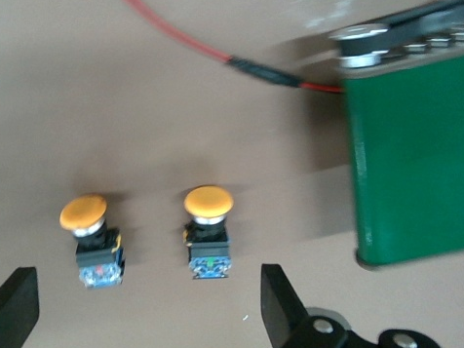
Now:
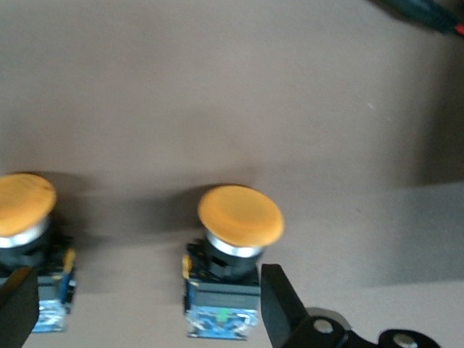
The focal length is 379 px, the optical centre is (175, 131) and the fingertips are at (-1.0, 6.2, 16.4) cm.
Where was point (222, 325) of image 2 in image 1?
[211, 268]
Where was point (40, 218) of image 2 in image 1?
[100, 217]
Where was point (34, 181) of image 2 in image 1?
[95, 198]
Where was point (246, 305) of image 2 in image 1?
[222, 254]
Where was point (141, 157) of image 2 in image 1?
[149, 178]
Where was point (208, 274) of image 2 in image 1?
[196, 237]
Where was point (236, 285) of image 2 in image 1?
[214, 242]
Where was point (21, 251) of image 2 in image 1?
[93, 237]
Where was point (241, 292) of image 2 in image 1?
[218, 246]
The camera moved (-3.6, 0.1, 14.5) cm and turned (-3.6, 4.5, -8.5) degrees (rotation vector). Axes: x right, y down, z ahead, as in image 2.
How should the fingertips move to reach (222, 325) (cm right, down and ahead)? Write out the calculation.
Match in image 1: (211, 268)
Lens distortion: small
Without the rotation = (211, 268) rotated by (3.6, -4.5, 8.5) degrees = (162, 243)
Parallax in y = 243 − 325 = -82 px
Pixels from centre = 243 − 131 = 112 px
Depth = (focal length × move down − pixels from centre × move ahead) ÷ parallax = (379 × 0.1 − 112 × 14.5) ÷ (-82) = (37.9 − 1624) ÷ (-82) = -1586.1 ÷ (-82) = 19.3 cm
Right of the camera = (x − centre x) × depth ÷ focal length = (222 − 175) × 19.3 ÷ 379 = 2.4 cm
Down from the camera = (y − centre y) × depth ÷ focal length = (325 − 131) × 19.3 ÷ 379 = 9.9 cm
From the fingertips = (right, down, depth) − fingertips = (2.4, 9.9, 19.3) − (-1.0, 6.2, 16.4) = (3.4, 3.7, 2.9) cm
Between the fingers? no
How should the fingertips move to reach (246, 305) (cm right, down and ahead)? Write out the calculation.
Match in image 1: (222, 254)
Lens distortion: small
Without the rotation = (222, 254) rotated by (3.6, -4.5, 8.5) degrees = (175, 231)
Parallax in y = 231 − 305 = -74 px
Pixels from centre = 231 − 131 = 100 px
Depth = (focal length × move down − pixels from centre × move ahead) ÷ parallax = (379 × 0.1 − 100 × 14.5) ÷ (-74) = (37.9 − 1450) ÷ (-74) = -1412.1 ÷ (-74) = 19.1 cm
Right of the camera = (x − centre x) × depth ÷ focal length = (246 − 175) × 19.1 ÷ 379 = 3.6 cm
Down from the camera = (y − centre y) × depth ÷ focal length = (305 − 131) × 19.1 ÷ 379 = 8.8 cm
From the fingertips = (right, down, depth) − fingertips = (3.6, 8.8, 19.1) − (-1.0, 6.2, 16.4) = (4.6, 2.6, 2.7) cm
Between the fingers? no
